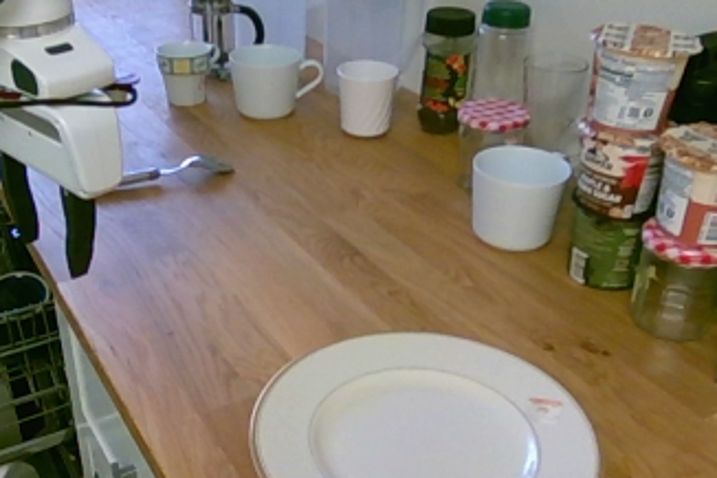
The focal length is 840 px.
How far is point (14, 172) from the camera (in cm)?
76.1
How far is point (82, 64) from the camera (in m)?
0.63
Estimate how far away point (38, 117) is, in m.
0.67
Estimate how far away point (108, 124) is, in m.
0.65
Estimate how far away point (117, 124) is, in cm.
65.4
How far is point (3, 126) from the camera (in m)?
0.72
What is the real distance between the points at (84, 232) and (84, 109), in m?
0.12
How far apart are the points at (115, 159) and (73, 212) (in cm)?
7.0
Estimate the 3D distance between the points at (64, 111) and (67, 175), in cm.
5.8
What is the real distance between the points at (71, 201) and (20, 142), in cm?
6.9
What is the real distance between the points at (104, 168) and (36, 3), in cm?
13.0
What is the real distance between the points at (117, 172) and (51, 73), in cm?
9.0
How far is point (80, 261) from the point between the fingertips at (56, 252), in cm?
5.2
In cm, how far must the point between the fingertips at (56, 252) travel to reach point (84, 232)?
7.0
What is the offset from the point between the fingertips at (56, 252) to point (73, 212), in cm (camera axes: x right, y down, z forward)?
3.6, -2.9, -7.7
